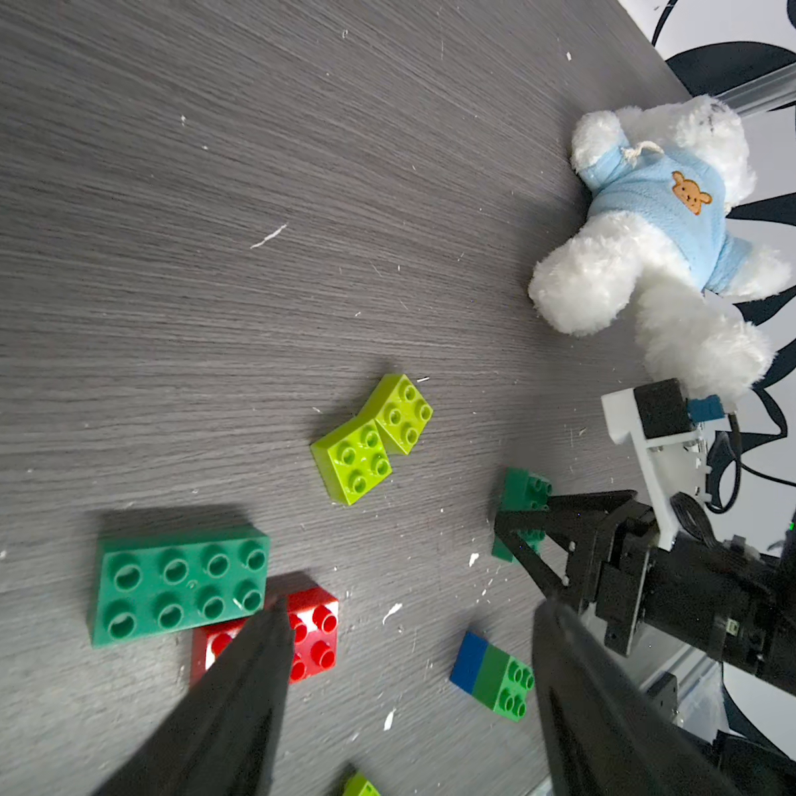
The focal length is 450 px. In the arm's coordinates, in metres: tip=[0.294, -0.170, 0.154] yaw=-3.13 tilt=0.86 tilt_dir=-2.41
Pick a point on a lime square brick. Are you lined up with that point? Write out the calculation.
Lime square brick: at (349, 454)
Going straight down, the gripper lands at: (404, 635)
Gap right in the image ≈ 0.066 m, after correcting for the viewing angle (in raw pixels, the point is left of the landing spot)
Gap up in the image ≈ 0.023 m
Image right, in the arm's axes = (cos(yaw), sin(yaw)) = (cos(-3.13), sin(-3.13)) = (-1.000, -0.012)
Image up, in the arm's axes = (-sin(yaw), cos(yaw)) = (0.012, -1.000)
Move = gap right × image right + gap up × image up = 0.066 × (-1.000, -0.012) + 0.023 × (0.012, -1.000) = (-0.066, -0.024) m
New position = tip + move = (0.294, -0.170) + (-0.066, -0.024) = (0.228, -0.194) m
Distance to move = √((-0.066)² + (-0.024)²) = 0.070 m
Lined up (within 0.02 m)? 0.070 ≥ 0.02, so no
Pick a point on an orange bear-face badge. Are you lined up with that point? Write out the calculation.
Orange bear-face badge: at (686, 189)
Going straight down, the gripper lands at: (404, 635)
Gap right in the image ≈ 0.357 m
Gap up in the image ≈ 0.216 m
Image right, in the arm's axes = (cos(yaw), sin(yaw)) = (cos(-3.13), sin(-3.13)) = (-1.000, -0.012)
Image up, in the arm's axes = (-sin(yaw), cos(yaw)) = (0.012, -1.000)
Move = gap right × image right + gap up × image up = 0.357 × (-1.000, -0.012) + 0.216 × (0.012, -1.000) = (-0.354, -0.220) m
New position = tip + move = (0.294, -0.170) + (-0.354, -0.220) = (-0.060, -0.390) m
Distance to move = √((-0.354)² + (-0.220)²) = 0.417 m
Lined up (within 0.02 m)? 0.417 ≥ 0.02, so no
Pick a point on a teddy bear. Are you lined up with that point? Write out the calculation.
Teddy bear: at (659, 161)
Going straight down, the gripper lands at: (404, 635)
Gap right in the image ≈ 0.344 m
Gap up in the image ≈ 0.240 m
Image right, in the arm's axes = (cos(yaw), sin(yaw)) = (cos(-3.13), sin(-3.13)) = (-1.000, -0.012)
Image up, in the arm's axes = (-sin(yaw), cos(yaw)) = (0.012, -1.000)
Move = gap right × image right + gap up × image up = 0.344 × (-1.000, -0.012) + 0.240 × (0.012, -1.000) = (-0.341, -0.244) m
New position = tip + move = (0.294, -0.170) + (-0.341, -0.244) = (-0.047, -0.414) m
Distance to move = √((-0.341)² + (-0.244)²) = 0.419 m
Lined up (within 0.02 m)? 0.419 ≥ 0.02, so no
